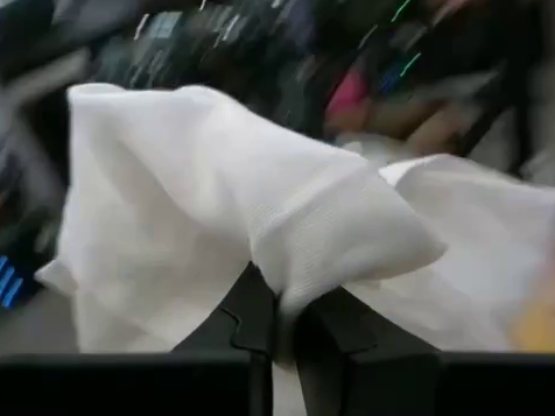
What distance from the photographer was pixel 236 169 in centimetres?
10.1

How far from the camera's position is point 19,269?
315.7 centimetres

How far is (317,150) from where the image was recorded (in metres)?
0.097

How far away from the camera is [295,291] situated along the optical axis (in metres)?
0.084

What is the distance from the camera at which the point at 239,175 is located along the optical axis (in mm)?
99

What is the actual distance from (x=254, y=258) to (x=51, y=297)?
3593mm

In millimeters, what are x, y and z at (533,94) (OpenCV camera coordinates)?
(410, -182, 636)

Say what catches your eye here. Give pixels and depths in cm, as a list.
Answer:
- white cloth (275, 266): 8.8 cm

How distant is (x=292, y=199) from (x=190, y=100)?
0.053 m

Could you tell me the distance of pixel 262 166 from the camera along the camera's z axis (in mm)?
97

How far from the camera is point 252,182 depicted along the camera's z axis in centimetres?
9.6

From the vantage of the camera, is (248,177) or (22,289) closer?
(248,177)

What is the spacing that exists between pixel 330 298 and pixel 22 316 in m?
3.604

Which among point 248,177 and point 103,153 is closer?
point 248,177

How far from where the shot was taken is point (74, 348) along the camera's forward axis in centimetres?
228.0

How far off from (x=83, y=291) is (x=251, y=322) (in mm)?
92

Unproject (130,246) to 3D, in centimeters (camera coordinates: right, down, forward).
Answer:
(-5.0, 1.3, 12.3)

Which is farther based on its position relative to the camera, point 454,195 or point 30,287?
point 30,287
